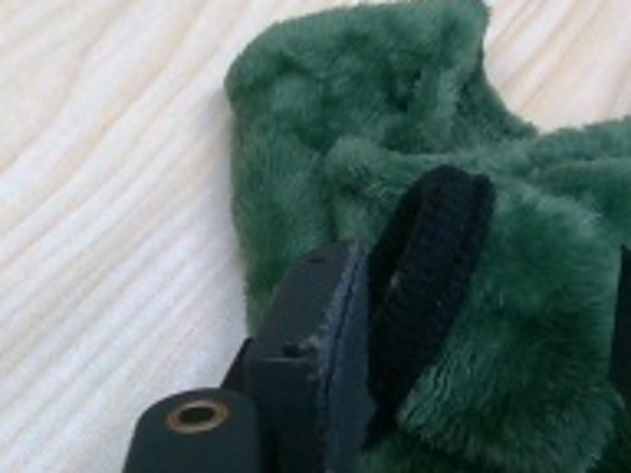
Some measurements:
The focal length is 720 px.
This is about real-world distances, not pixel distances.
Distance of pixel column 221, row 93 relative to pixel column 560, row 359? Answer: Around 0.142 meters
Relative to pixel column 560, row 359, how far back does pixel column 172, row 316 sit? Answer: Around 0.068 meters
Check whether pixel column 327, row 326 lies at a greater depth than pixel column 557, row 228. Yes or no? Answer: No
how far away is pixel column 152, row 353 from the camera in this shot Answer: Around 0.174 meters
Tell me whether pixel column 221, row 93 is closer to the camera than pixel column 241, row 448. Yes or no? Answer: No
Give an estimate of the distance between pixel column 172, row 316 and pixel column 241, row 448. Answer: Around 0.117 meters
In the actual world, pixel column 327, row 326 is how far from pixel column 152, row 353? Answer: Around 0.105 meters
